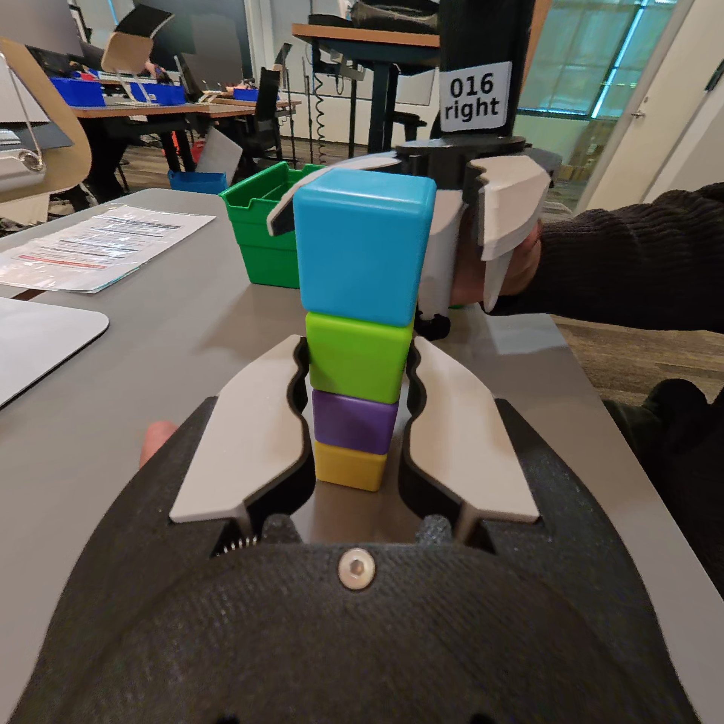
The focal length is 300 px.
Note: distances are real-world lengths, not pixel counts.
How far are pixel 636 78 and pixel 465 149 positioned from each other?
230.42 inches

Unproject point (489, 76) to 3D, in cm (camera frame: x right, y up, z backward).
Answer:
(7.0, 15.7, -16.7)

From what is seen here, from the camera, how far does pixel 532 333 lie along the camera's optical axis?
343mm

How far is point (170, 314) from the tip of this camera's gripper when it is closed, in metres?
0.273

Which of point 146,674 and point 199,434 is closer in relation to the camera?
point 146,674

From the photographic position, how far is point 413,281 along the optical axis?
0.323 feet

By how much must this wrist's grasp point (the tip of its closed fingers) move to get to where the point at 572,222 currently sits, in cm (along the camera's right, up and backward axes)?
(17.4, 10.5, -10.6)

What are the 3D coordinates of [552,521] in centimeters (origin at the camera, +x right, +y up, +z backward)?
(3.8, -3.2, -6.1)

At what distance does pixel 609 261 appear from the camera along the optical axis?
23.9 cm

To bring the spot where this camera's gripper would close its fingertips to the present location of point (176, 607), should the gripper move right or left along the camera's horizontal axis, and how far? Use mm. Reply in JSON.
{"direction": "left", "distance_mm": 26}

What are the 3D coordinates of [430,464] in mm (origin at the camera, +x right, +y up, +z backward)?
(16, -24, -72)

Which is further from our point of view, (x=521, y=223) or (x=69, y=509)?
(x=69, y=509)

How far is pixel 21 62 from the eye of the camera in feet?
0.711

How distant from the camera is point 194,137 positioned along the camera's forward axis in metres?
3.854

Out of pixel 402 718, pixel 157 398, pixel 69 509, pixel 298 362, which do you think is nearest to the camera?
pixel 402 718

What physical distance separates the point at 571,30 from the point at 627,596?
252.44 inches

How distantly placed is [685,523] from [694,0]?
4.130 meters

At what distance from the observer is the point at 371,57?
1316 mm

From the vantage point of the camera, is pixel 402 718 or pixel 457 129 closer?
pixel 402 718

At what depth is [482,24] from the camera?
15.3cm

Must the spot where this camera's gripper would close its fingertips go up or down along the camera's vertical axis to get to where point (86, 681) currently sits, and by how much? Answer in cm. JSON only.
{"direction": "down", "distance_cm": 5.1}

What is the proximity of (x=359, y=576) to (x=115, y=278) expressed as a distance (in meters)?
0.452

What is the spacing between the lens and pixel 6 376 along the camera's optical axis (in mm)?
239

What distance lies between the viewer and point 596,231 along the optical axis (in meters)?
0.237

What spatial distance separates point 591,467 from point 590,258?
159mm

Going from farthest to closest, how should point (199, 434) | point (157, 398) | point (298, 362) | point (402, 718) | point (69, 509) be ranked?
point (157, 398), point (69, 509), point (298, 362), point (199, 434), point (402, 718)

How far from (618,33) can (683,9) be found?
2.263 m
